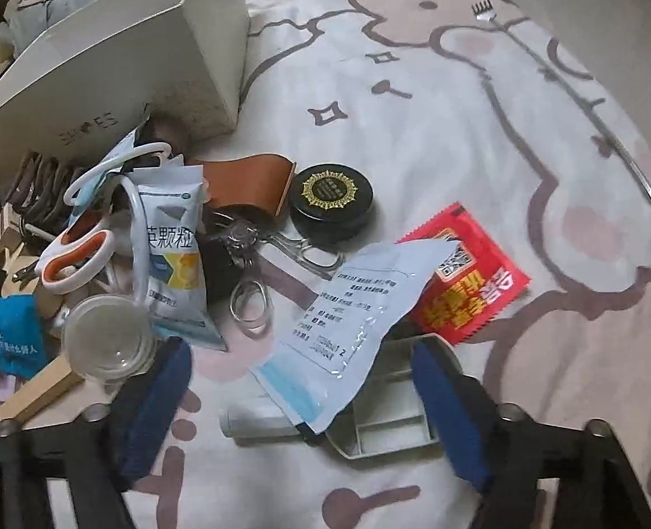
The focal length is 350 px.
depth reading for pixel (308,525) (m):
0.122
lens-to-pixel (526,59) distance (m):
0.262
pixel (421,190) depth value (m):
0.206
pixel (298,331) ↔ pixel (421,190) distance (m):
0.114
